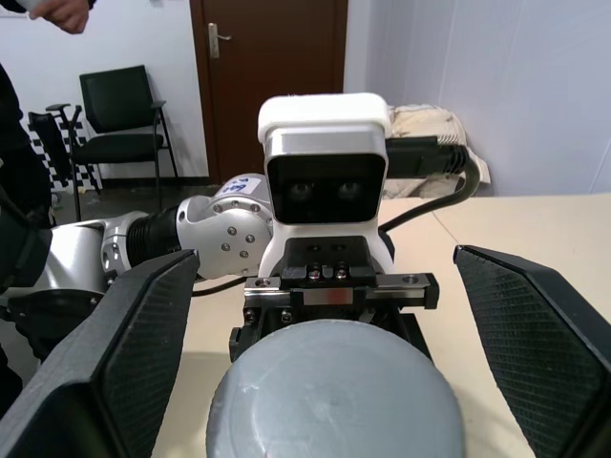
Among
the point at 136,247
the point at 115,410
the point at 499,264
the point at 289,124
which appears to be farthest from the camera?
the point at 136,247

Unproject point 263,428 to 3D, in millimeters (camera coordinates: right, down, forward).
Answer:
(-7, 37, 69)

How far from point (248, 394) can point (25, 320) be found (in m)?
0.250

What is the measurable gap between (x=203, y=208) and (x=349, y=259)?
0.145 m

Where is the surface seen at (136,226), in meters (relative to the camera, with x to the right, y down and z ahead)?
(-0.117, -0.001, 0.270)

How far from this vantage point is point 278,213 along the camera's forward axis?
154 mm

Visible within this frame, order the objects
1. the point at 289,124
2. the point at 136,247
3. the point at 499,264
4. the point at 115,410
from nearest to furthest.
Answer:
the point at 115,410
the point at 499,264
the point at 289,124
the point at 136,247

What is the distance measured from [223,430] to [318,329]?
1.18 inches

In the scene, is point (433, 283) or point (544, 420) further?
point (433, 283)

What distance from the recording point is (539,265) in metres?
0.077

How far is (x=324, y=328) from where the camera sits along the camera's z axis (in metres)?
0.090

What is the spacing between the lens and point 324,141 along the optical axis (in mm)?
127

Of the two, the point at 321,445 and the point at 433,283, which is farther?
the point at 433,283

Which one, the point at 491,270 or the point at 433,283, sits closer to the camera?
the point at 491,270

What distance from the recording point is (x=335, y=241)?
0.158m

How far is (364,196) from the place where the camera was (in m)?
0.145

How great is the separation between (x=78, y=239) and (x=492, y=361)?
0.888 feet

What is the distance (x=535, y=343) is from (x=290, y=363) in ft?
0.157

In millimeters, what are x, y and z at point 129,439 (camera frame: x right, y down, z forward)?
(-28, 35, 62)

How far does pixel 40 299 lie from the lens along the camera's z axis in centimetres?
24.7

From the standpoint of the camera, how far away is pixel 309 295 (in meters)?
0.137

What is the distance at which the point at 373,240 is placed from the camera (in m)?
0.164

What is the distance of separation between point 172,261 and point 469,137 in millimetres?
1290
